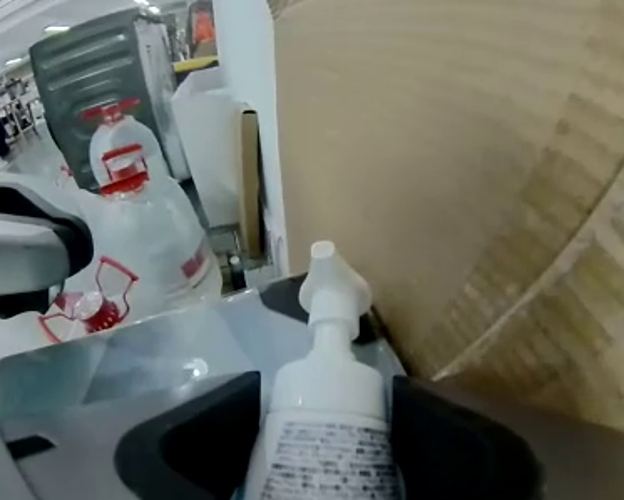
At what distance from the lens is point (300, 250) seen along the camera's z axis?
320mm

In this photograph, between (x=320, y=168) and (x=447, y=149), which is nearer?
(x=447, y=149)

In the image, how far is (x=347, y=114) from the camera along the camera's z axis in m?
0.122

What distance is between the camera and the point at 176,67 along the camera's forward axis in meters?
1.450

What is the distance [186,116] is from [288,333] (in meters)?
0.863

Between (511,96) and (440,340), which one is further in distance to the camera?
(440,340)

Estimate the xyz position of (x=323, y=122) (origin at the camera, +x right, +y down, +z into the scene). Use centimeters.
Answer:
(0.7, -8.2, 15.4)

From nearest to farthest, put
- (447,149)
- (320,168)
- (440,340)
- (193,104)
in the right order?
(447,149), (440,340), (320,168), (193,104)

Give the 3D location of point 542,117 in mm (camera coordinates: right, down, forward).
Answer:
(48, -29, 38)

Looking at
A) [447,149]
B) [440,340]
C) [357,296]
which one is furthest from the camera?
[357,296]

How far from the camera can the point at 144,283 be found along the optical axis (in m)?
0.561

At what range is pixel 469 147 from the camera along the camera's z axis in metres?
0.059

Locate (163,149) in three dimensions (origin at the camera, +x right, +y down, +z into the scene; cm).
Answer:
(-66.4, -44.6, 100.9)

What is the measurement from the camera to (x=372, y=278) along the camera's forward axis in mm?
139

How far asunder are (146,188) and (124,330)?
0.548 metres

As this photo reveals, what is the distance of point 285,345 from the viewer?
0.431ft

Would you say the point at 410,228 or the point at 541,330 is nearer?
the point at 541,330

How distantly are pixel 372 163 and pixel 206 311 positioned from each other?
127mm

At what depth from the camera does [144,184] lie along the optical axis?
55.3cm

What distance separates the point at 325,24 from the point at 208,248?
0.743m

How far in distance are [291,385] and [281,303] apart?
7.4 centimetres

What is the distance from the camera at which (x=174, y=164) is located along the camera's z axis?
1.051m

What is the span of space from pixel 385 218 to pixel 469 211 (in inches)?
1.87
